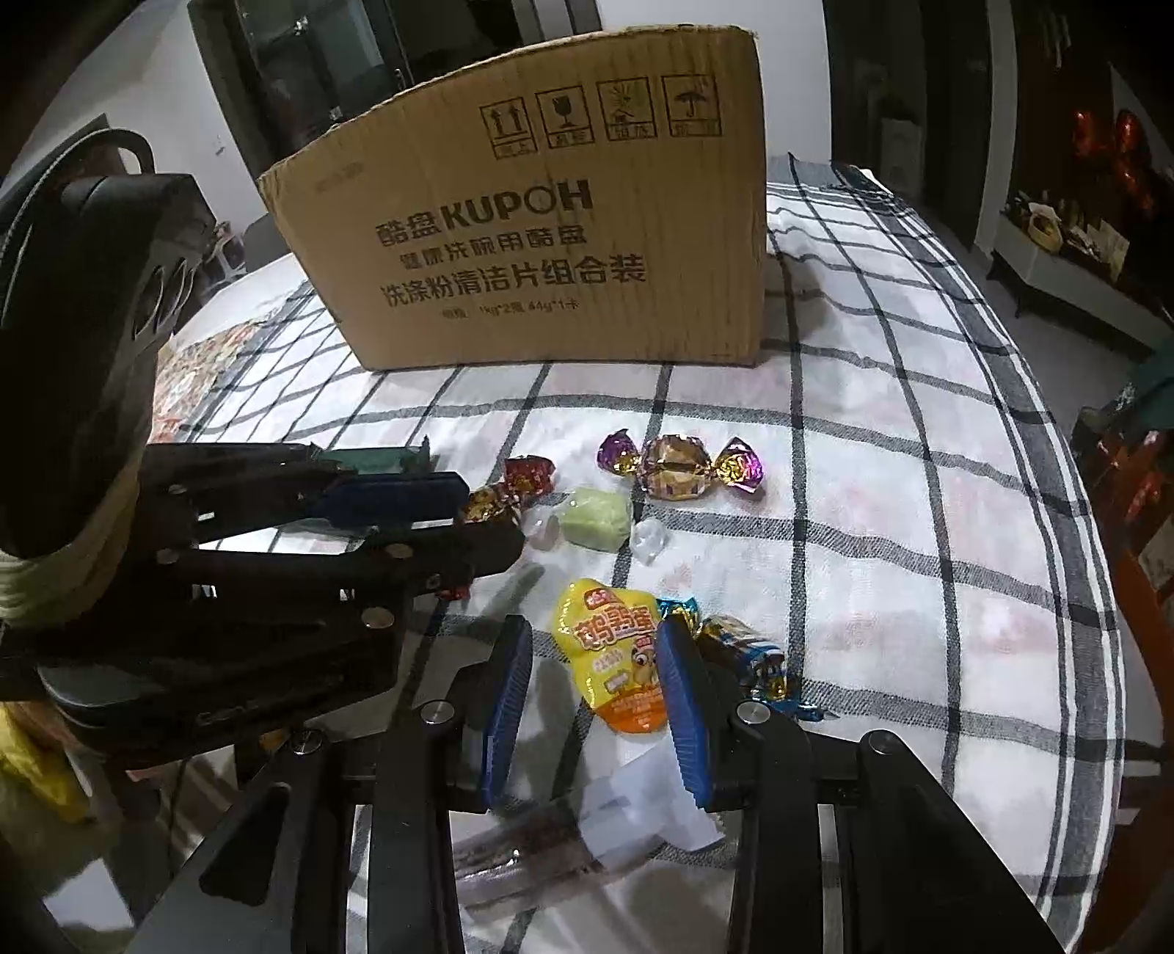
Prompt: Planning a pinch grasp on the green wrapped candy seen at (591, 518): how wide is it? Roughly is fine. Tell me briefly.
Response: Best guess: 1 inch.

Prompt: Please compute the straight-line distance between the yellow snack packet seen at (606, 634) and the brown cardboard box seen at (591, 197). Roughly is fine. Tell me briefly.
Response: Best guess: 6 inches.

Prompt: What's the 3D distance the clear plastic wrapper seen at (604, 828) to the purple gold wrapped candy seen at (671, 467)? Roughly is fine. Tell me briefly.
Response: 4 inches or so.

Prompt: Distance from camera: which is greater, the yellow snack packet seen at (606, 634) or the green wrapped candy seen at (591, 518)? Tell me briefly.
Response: The green wrapped candy is further.

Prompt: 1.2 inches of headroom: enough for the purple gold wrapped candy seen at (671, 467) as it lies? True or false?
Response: true

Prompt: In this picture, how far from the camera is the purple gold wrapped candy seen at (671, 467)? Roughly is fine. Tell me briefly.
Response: Somewhere near 6 inches.

